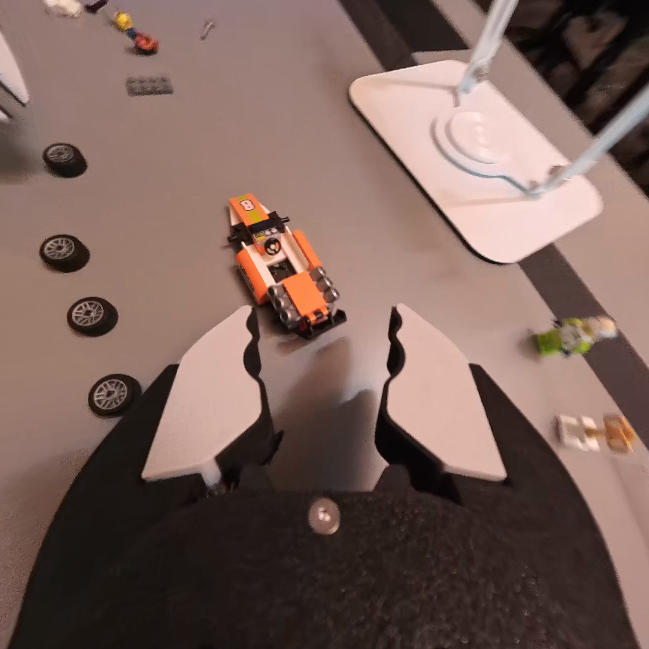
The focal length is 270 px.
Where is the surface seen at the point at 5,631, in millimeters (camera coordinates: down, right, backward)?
(124, -129, -110)

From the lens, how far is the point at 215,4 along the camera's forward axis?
0.276 m

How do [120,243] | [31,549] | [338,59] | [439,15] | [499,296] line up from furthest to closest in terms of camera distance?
[439,15], [338,59], [499,296], [120,243], [31,549]

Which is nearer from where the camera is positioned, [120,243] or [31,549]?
[31,549]

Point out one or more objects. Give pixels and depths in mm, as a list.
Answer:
- grey table (245, 140): 220 mm
- grey plate (149, 86): 220 mm
- orange lego car (281, 267): 183 mm

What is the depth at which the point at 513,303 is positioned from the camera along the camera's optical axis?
0.673ft

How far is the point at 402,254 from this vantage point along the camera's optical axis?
8.09 inches

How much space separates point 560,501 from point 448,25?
1.648 ft

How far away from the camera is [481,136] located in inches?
9.82

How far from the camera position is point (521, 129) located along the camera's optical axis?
0.275m

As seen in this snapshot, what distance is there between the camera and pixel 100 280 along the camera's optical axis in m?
0.164

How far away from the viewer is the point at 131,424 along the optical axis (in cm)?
7.0

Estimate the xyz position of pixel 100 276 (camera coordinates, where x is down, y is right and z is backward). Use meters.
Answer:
(-0.029, -0.136, -0.165)

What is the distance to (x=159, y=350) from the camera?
15.6cm

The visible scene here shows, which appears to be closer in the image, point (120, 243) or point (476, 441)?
point (476, 441)

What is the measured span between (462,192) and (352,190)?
96mm

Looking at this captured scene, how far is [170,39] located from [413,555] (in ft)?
1.287

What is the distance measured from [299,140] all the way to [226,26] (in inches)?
6.34
